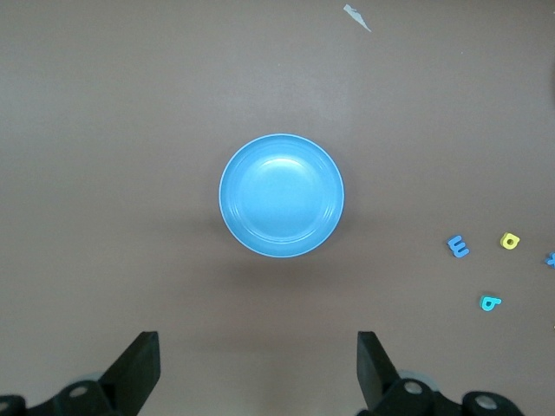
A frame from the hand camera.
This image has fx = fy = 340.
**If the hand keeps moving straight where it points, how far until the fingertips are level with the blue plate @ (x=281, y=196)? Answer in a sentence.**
Moving straight along its axis, the tool tip reaches the level of the blue plate @ (x=281, y=196) after 15.4 inches.

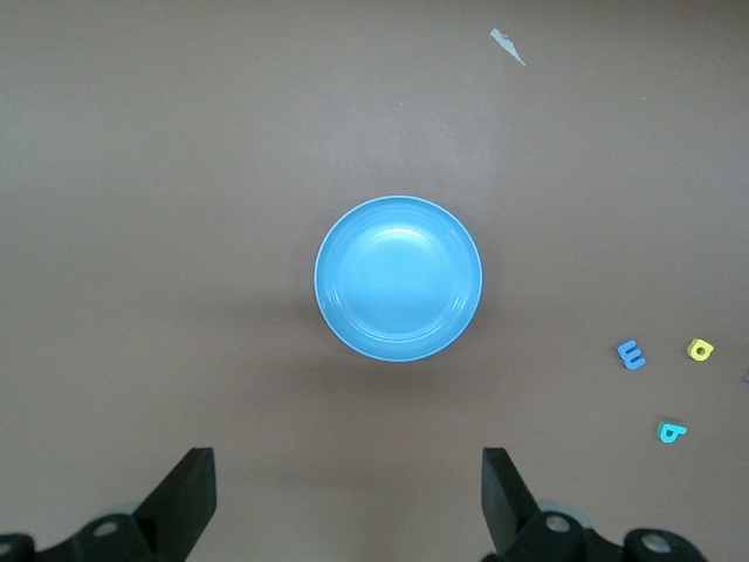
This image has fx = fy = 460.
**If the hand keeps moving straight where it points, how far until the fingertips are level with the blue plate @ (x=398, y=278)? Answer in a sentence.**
Moving straight along its axis, the tool tip reaches the level of the blue plate @ (x=398, y=278) after 15.5 inches.

